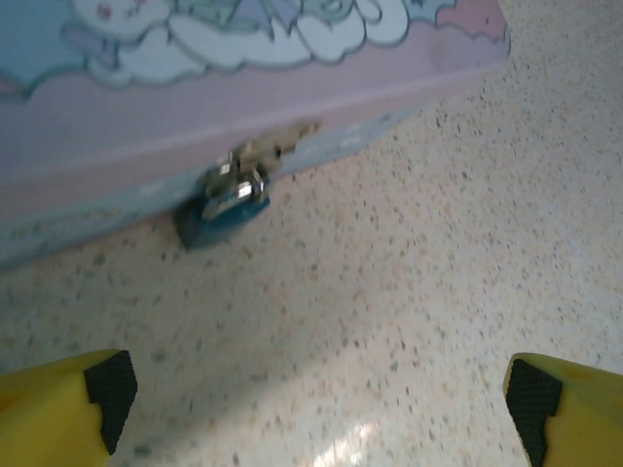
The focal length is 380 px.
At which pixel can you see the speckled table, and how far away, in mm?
[458,224], 194 mm

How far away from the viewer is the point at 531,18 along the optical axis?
28.0cm

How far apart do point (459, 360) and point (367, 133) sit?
0.115m

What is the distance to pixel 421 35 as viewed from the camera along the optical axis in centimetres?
9.3

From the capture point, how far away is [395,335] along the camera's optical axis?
16.2 cm

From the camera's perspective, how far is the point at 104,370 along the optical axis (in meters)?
0.083

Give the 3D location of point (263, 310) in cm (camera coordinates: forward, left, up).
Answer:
(13.7, 1.7, -2.8)

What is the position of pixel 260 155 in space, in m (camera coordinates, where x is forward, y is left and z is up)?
(0.086, 0.012, 0.018)

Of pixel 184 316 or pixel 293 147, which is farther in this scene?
pixel 184 316

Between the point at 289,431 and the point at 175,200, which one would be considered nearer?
the point at 175,200

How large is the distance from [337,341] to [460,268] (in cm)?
8.0

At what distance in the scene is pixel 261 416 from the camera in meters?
0.128

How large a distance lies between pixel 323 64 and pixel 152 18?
32 millimetres

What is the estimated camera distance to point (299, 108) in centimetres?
7.3

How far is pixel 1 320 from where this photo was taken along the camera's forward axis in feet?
0.333

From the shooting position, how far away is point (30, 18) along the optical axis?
52 mm

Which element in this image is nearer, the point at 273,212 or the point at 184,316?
the point at 184,316

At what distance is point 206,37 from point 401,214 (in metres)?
0.130
